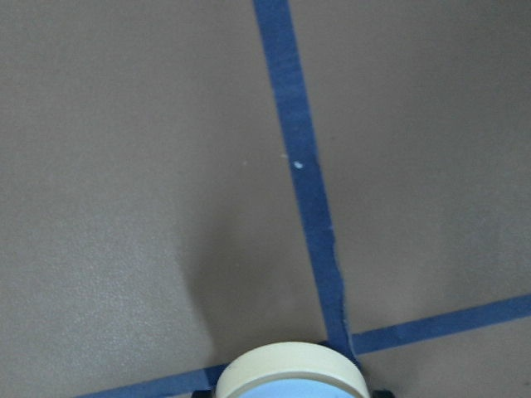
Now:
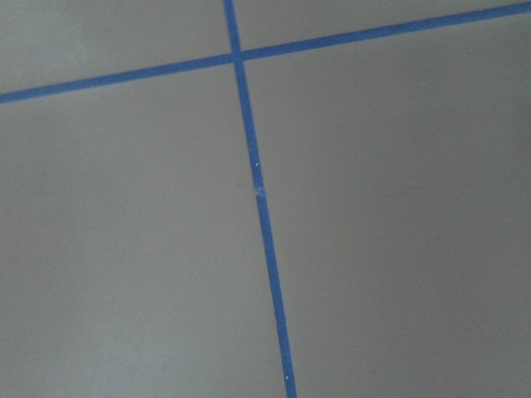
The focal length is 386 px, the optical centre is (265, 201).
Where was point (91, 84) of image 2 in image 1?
out of view
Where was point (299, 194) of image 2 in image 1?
out of view
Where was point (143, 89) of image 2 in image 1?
out of view
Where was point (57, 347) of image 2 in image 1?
out of view
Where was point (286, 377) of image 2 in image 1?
[299, 160]
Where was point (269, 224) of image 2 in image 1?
out of view
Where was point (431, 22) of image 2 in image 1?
out of view
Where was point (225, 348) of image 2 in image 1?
[96, 96]
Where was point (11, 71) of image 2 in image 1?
out of view
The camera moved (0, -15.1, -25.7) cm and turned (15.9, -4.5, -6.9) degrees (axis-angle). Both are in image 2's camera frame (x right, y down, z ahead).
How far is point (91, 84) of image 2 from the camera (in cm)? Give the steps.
In image 1: out of view, so can't triangulate
Estimated depth ≈ 38.9 cm
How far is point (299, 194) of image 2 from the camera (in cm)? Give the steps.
In image 1: out of view, so can't triangulate
Estimated depth ≈ 37.7 cm
